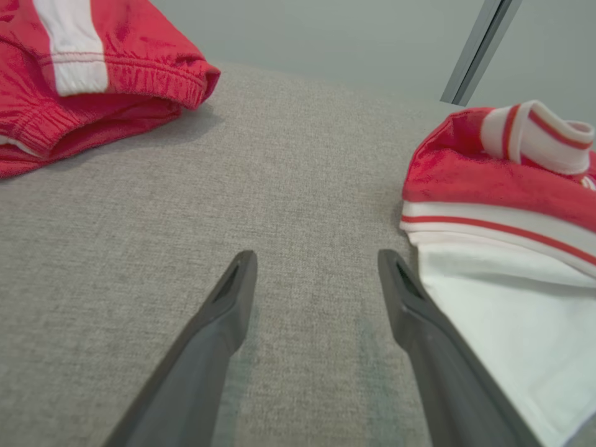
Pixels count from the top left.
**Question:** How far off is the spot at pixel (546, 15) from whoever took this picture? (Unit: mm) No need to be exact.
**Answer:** Approximately 472 mm.

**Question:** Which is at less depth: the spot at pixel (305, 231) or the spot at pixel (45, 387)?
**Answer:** The spot at pixel (45, 387).

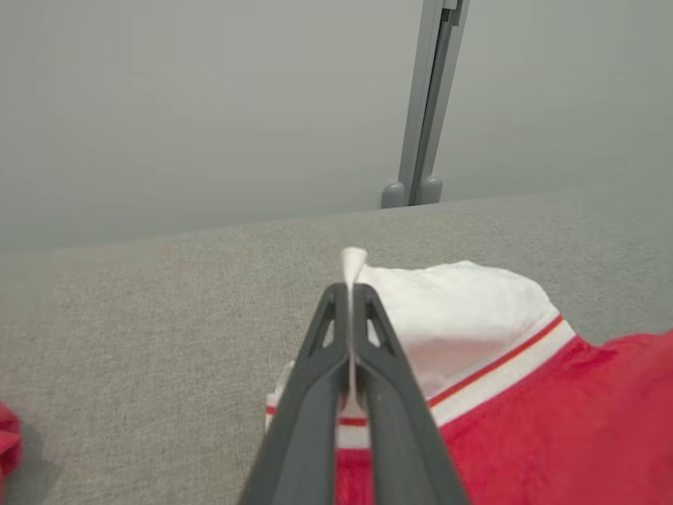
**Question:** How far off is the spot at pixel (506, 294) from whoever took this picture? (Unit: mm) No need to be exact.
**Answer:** Approximately 168 mm.

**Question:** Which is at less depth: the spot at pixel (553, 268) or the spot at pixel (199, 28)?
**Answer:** The spot at pixel (553, 268).

